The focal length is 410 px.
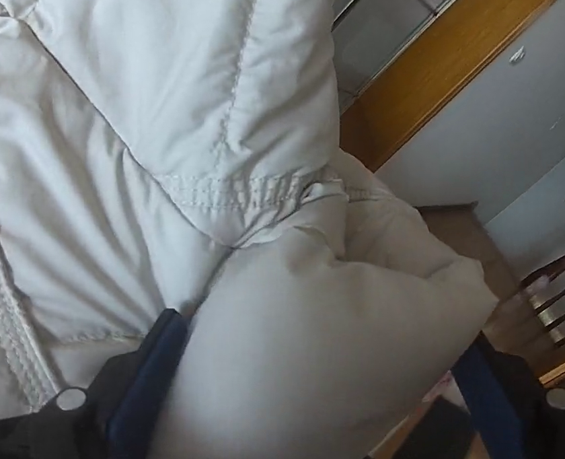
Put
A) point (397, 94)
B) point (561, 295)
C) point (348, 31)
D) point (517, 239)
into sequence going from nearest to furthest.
point (348, 31) → point (397, 94) → point (561, 295) → point (517, 239)

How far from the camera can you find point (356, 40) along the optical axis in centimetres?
131.9

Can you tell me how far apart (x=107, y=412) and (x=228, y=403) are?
0.027 m

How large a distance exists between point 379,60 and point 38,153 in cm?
156.8

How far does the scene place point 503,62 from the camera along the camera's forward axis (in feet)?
4.441

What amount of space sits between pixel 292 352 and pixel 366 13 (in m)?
1.396

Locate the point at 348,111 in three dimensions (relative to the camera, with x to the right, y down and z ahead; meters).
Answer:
(0.267, -0.487, 1.635)

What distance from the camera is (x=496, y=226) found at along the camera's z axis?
388.9 centimetres

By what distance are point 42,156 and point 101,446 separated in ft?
0.295

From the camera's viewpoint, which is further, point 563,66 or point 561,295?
point 561,295

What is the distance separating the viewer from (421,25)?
4.588ft

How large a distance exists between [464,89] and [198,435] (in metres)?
1.583

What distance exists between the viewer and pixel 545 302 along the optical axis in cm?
341.9

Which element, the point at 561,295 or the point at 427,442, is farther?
the point at 561,295

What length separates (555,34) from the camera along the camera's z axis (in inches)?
52.82

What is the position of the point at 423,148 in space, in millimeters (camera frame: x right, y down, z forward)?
(594, -342, 1648)

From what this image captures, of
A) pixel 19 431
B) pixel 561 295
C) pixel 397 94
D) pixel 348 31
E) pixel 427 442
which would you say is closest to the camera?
pixel 19 431

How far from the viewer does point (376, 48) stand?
55.59 inches

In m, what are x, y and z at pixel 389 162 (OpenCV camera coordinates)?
(0.431, -0.269, 1.607)

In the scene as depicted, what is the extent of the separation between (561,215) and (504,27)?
3.036 m

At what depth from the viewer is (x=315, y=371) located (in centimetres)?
8.5

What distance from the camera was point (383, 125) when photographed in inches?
60.91

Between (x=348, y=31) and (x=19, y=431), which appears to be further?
(x=348, y=31)
